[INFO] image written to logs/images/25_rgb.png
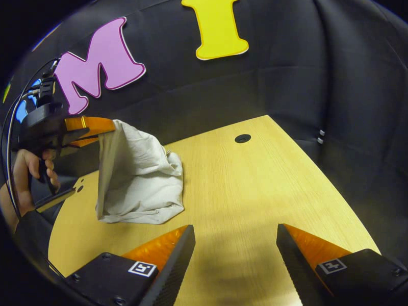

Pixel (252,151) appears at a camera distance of 46 cm.
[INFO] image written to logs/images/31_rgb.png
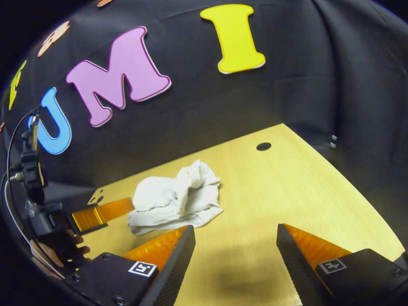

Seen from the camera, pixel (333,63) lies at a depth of 38 cm.
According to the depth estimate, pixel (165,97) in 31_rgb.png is 52 cm from the camera.
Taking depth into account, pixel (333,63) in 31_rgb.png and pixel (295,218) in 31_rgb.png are 63 cm apart.
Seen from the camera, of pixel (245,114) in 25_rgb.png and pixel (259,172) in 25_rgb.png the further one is pixel (245,114) in 25_rgb.png.
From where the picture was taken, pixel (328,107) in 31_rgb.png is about 50 cm away.
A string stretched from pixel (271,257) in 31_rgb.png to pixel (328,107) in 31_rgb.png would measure 64 cm.
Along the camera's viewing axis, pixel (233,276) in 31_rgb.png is 22 cm out.
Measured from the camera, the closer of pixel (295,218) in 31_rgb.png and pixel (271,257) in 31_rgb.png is pixel (271,257) in 31_rgb.png.
